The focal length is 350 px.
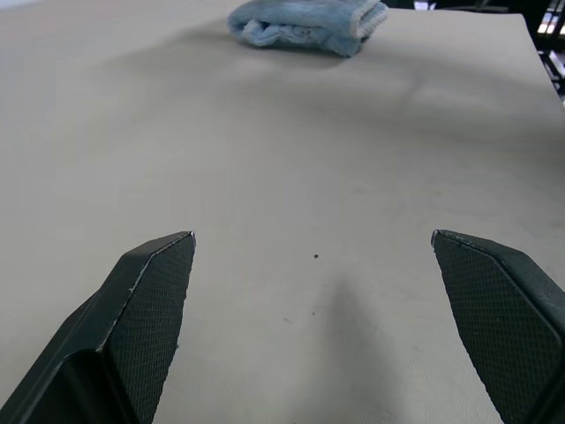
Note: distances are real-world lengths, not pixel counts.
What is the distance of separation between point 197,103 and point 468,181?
196 mm

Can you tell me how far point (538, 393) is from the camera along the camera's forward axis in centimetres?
6.1

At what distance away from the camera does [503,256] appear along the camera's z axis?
0.243 ft

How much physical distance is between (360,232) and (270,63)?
0.24 m

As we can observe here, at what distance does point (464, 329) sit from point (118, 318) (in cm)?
7.8

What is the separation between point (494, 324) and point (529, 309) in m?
0.01

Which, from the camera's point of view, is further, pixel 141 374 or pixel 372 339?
pixel 372 339

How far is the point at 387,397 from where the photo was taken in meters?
0.10

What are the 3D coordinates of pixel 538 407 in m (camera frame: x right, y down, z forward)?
(0.045, 0.034, 0.061)

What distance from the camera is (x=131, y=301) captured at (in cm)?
6.4

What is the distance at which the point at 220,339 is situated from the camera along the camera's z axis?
0.375 ft

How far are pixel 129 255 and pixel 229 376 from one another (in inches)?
2.11

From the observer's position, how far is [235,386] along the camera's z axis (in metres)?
0.10

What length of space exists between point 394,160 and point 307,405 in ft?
0.48

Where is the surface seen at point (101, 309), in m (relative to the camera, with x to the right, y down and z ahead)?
(-0.033, 0.017, 0.062)

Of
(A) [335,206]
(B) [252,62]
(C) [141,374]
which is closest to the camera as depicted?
(C) [141,374]

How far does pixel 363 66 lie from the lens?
33.1 cm

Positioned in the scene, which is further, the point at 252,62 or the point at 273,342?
the point at 252,62

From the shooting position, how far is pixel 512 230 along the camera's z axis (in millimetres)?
161

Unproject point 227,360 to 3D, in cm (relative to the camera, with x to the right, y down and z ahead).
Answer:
(-1.8, 4.6, 10.9)

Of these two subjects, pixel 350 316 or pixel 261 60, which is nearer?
pixel 350 316

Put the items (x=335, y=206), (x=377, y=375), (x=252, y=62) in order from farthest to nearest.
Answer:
(x=252, y=62), (x=335, y=206), (x=377, y=375)

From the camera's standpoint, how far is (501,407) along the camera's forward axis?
70 millimetres
